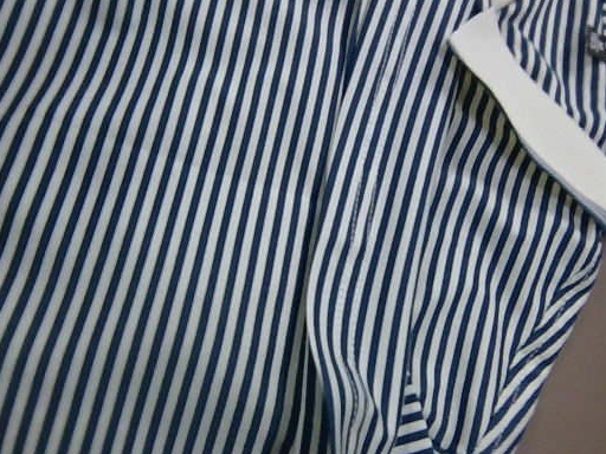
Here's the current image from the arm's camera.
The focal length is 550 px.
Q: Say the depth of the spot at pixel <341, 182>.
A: 22.5 cm
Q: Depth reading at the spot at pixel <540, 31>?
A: 28.0 cm
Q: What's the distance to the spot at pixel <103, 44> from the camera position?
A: 22.3 cm
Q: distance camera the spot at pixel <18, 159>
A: 20.5 cm
